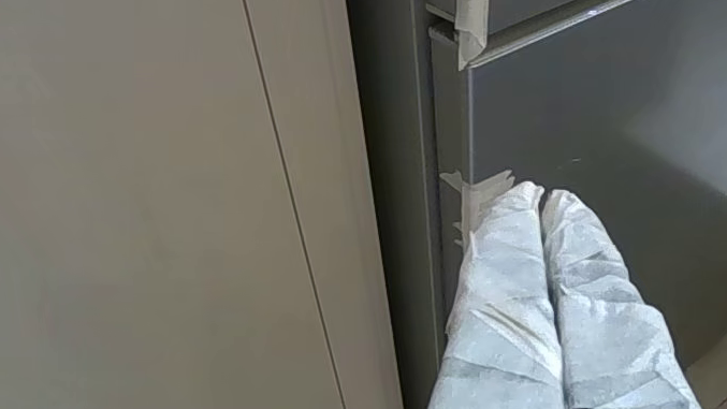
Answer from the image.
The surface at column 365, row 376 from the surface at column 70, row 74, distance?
about 41.5 centimeters
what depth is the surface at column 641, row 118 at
about 58.1 centimeters
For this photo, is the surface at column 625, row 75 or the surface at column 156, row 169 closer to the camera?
the surface at column 156, row 169
